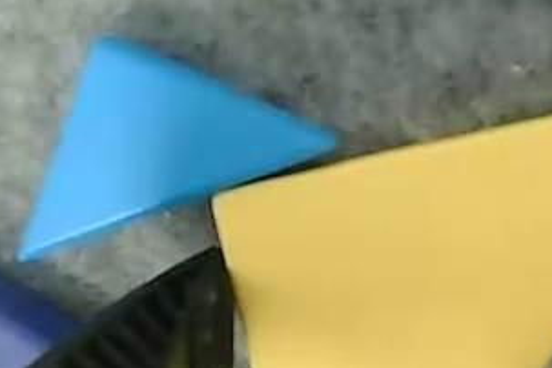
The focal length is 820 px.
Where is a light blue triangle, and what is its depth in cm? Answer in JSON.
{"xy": [157, 135], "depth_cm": 10.8}
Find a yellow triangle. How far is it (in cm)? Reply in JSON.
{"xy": [412, 281], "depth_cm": 10.9}
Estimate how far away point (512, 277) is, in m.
0.107
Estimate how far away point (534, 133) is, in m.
0.103
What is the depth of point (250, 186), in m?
0.109
